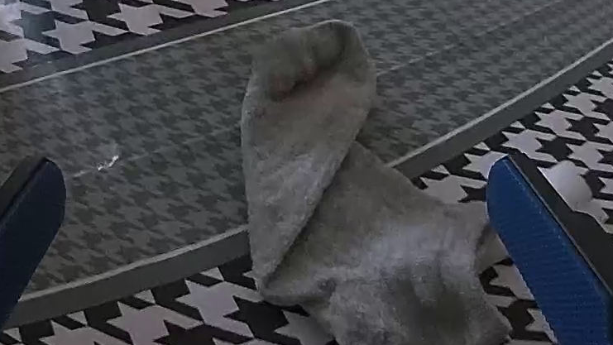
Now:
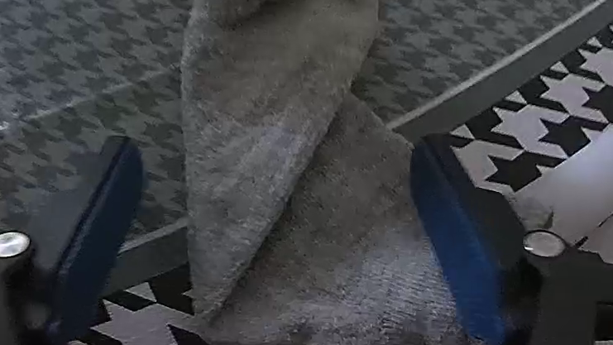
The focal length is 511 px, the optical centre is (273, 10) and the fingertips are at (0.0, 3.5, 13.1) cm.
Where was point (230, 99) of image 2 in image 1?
[276, 144]
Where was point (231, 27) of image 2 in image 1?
[275, 99]
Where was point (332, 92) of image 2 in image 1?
[346, 136]
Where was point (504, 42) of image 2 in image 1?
[474, 109]
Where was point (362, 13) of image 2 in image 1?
[366, 87]
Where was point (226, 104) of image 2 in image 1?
[273, 147]
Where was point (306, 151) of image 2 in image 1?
[328, 173]
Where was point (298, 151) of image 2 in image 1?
[323, 174]
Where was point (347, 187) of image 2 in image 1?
[358, 199]
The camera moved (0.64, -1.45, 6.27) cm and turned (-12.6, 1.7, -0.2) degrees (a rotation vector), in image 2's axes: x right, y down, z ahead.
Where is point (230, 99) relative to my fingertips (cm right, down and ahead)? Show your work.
Same point in image 1: (276, 144)
Lens distortion: small
Without the rotation = (276, 144) rotated by (12.6, -1.7, 0.2) degrees = (261, 29)
Parallax in y = 29 - 99 = -70 px
Pixels from centre = 29 - 10 = 19 px
Depth = (focal length * move down - pixels from centre * move ahead) / parallax = (511 * (-1.45) - 19 * 6.27) / (-70) = (-740.95 - 119.13) / (-70) = -860.08 / (-70) = 12.3 cm
Right of the camera = (x - centre x) * depth / focal length = (230 - 273) * 12.3 / 511 = -1.0 cm
Down from the camera = (y - centre y) * depth / focal length = (99 - 10) * 12.3 / 511 = 2.1 cm
Offset = (right, down, depth) - fingertips = (-1.0, 2.1, 12.3) - (0.0, 3.5, 13.1) = (-1.0, -1.4, -0.8) cm
Is that point where the fingertips would close? maybe
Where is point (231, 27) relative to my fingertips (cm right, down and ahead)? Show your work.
Same point in image 1: (275, 99)
Lens distortion: small
Without the rotation = (275, 99) rotated by (12.6, -1.7, 0.2) degrees = (260, -14)
Parallax in y = -14 - 27 = -41 px
Pixels from centre = -14 - 10 = -24 px
Depth = (focal length * move down - pixels from centre * move ahead) / parallax = (511 * (-1.45) - (-24) * 6.27) / (-41) = (-740.95 - (-150.48)) / (-41) = -590.47 / (-41) = 14.4 cm
Right of the camera = (x - centre x) * depth / focal length = (231 - 273) * 14.4 / 511 = -1.2 cm
Down from the camera = (y - centre y) * depth / focal length = (27 - 10) * 14.4 / 511 = 0.5 cm
Offset = (right, down, depth) - fingertips = (-1.2, 0.5, 14.4) - (0.0, 3.5, 13.1) = (-1.2, -3.0, 1.3) cm
Is that point where the fingertips would close? no
